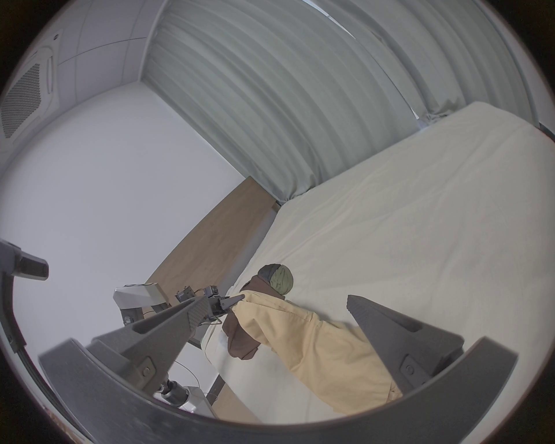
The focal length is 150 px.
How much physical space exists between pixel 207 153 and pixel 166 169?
1.494 feet

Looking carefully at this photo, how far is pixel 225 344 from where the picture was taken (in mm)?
563

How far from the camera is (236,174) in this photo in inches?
59.76

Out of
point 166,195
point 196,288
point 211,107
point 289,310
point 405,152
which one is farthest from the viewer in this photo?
point 211,107

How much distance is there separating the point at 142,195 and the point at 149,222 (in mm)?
229

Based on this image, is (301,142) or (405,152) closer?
(405,152)

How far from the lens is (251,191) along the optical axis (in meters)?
1.470

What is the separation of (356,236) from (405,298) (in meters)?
0.303

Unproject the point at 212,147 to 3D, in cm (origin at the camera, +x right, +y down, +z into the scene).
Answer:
(-69.4, -79.9, 143.2)

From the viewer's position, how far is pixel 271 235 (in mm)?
1204

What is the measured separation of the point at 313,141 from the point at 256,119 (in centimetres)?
51.3

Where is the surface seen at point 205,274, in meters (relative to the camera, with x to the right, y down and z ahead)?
(-0.501, 0.361, 0.961)

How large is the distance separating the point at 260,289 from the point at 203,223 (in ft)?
2.299

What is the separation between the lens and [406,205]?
443 mm

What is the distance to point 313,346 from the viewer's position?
0.873 ft

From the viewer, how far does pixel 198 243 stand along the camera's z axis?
3.316 feet

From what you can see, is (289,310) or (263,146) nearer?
(289,310)

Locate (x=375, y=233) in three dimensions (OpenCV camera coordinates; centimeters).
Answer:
(35.3, 3.8, 47.8)

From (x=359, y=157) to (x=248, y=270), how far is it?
1.174 m

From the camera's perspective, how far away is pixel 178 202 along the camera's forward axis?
105.6 cm

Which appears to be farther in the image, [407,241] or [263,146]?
[263,146]

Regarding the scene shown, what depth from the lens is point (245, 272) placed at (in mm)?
1027

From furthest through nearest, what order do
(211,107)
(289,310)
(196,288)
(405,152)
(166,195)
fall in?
(211,107)
(166,195)
(196,288)
(405,152)
(289,310)
